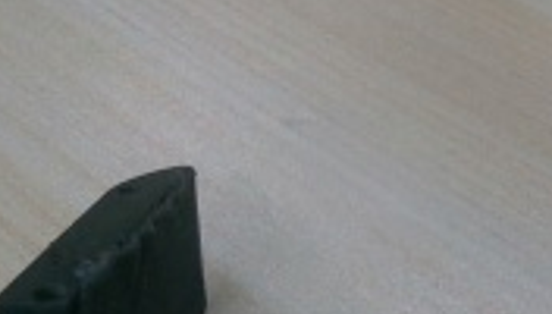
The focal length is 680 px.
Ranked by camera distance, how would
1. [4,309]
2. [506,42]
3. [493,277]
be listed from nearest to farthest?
[4,309] → [493,277] → [506,42]

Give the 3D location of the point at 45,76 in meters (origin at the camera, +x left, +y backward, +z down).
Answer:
(0.041, -0.133, -0.015)

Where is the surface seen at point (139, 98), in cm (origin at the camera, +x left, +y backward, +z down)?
(2.4, -12.7, -1.0)

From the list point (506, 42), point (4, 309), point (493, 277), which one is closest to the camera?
point (4, 309)

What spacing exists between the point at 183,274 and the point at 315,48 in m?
0.058

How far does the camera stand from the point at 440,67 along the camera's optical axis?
0.122 metres

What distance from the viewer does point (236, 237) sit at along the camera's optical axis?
4.37 inches

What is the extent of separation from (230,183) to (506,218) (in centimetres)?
4.6

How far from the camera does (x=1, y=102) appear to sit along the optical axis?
131 mm

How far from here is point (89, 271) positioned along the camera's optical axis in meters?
0.066

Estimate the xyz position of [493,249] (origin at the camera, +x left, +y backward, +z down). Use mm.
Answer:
(-34, -104, 15)

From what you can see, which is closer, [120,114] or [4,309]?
[4,309]

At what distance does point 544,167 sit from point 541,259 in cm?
1.6

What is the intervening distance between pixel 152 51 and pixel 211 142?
0.079 ft

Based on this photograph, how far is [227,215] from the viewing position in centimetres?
11.3

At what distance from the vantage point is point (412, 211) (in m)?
0.109

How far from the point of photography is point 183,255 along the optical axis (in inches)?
3.35

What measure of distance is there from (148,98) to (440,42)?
5.4cm

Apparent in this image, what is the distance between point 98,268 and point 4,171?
0.209ft

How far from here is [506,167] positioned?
4.35 inches

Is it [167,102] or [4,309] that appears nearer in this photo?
[4,309]

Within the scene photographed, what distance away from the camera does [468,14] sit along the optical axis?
128 mm
